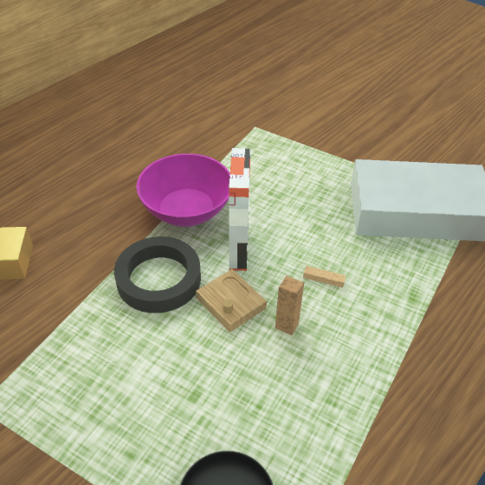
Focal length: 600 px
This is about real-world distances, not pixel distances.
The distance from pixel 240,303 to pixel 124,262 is 6.2 inches.
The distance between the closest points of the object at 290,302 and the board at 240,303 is 0.9 inches.
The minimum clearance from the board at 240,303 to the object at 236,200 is 0.4 inches.
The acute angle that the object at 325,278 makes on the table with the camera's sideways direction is 18 degrees.
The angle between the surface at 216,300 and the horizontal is 0 degrees.
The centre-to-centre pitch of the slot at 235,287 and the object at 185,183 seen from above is 6.9 inches.
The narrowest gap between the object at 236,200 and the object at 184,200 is 0.5 inches.
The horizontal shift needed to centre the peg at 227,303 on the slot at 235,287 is 1.4 inches.
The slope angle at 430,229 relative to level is 90 degrees.
